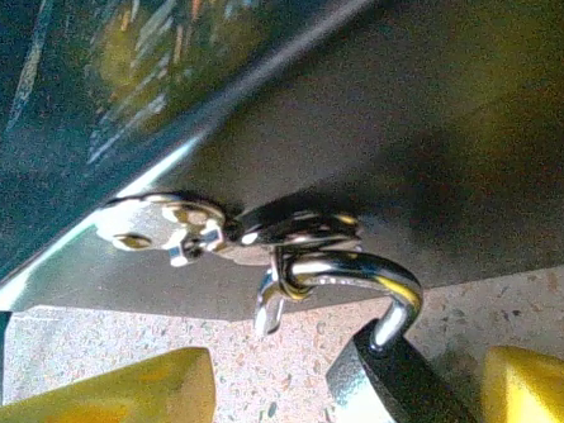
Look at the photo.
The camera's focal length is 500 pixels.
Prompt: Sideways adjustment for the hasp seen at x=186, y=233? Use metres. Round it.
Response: Something like 0.02 metres to the left.

